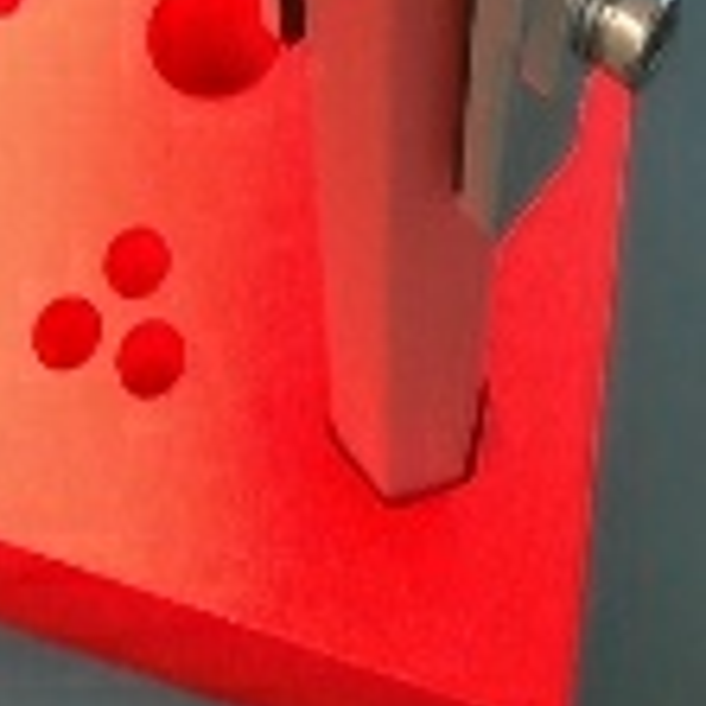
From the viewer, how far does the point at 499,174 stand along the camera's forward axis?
12.8 centimetres

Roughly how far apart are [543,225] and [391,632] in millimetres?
82

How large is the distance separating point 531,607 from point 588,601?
0.185 feet

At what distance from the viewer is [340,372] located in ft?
0.611

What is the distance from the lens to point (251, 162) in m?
0.237

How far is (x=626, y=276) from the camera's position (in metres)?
0.284

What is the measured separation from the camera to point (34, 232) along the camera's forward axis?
22.8 cm

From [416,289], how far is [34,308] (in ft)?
0.337

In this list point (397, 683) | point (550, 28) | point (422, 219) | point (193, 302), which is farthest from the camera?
point (193, 302)

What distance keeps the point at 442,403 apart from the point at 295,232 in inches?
2.44

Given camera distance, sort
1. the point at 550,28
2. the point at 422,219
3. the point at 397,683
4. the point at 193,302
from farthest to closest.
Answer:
the point at 193,302 → the point at 397,683 → the point at 422,219 → the point at 550,28

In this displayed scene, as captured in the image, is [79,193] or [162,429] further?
[79,193]

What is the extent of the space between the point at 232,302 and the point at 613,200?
0.092 meters

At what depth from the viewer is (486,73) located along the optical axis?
0.390 feet

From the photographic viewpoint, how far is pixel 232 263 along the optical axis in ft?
0.740

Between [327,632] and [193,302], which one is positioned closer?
[327,632]

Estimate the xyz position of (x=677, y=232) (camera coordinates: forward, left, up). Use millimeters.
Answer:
(290, -95, 27)

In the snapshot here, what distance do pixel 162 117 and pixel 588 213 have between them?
104mm

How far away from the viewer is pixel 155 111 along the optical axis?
0.243 m

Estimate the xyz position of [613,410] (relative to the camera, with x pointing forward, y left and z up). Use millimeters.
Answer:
(267, -70, -11)

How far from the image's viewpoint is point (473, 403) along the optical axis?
0.188 m

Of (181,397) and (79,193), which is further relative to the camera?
(79,193)

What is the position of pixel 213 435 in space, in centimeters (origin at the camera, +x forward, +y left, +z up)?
(20.9, 2.9, -1.3)
